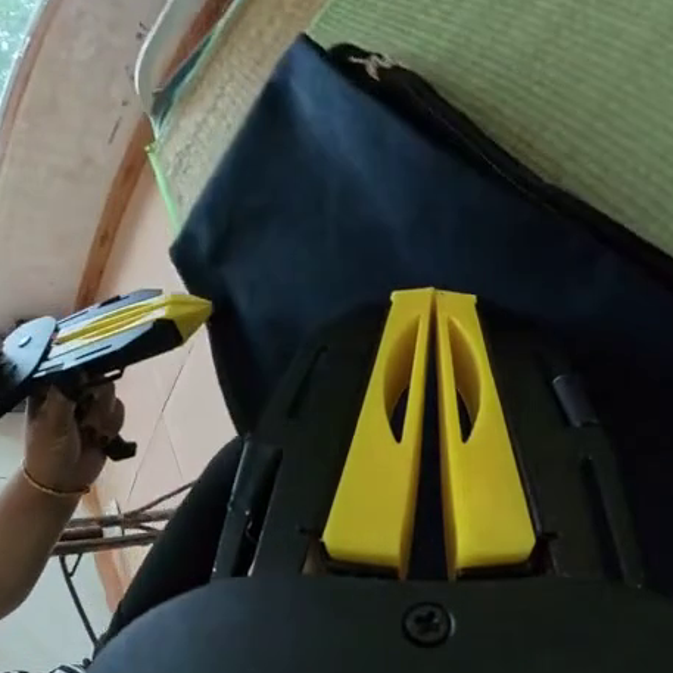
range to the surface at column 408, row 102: 20.6cm.
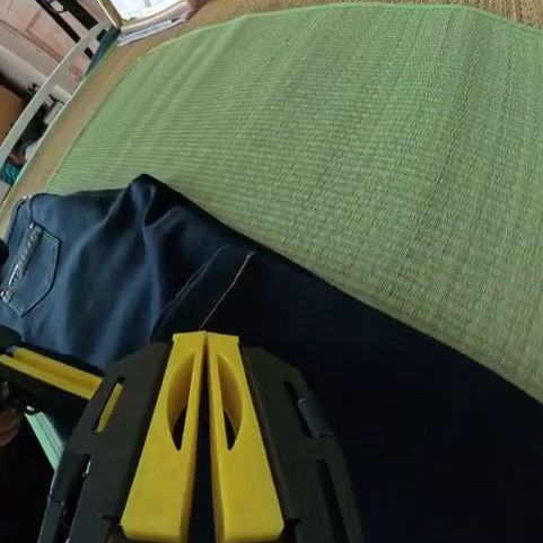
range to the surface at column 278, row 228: 27.0cm.
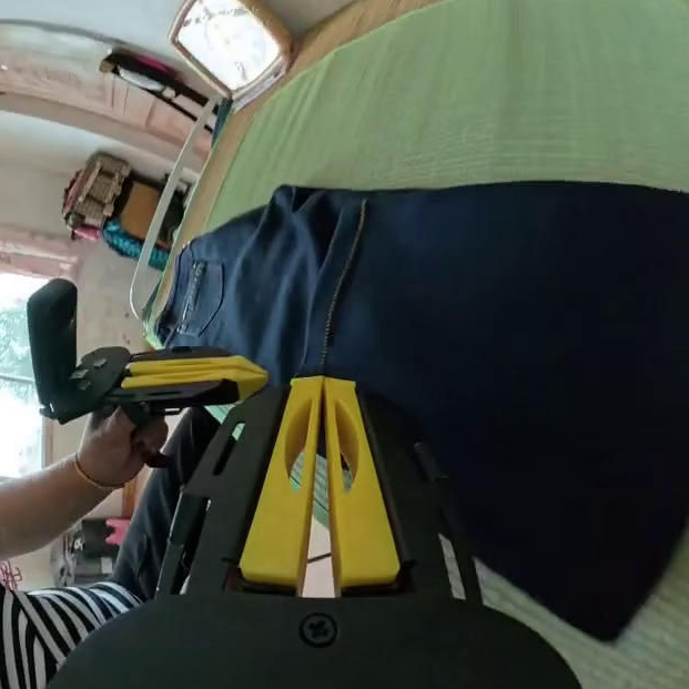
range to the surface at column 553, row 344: 15.4cm.
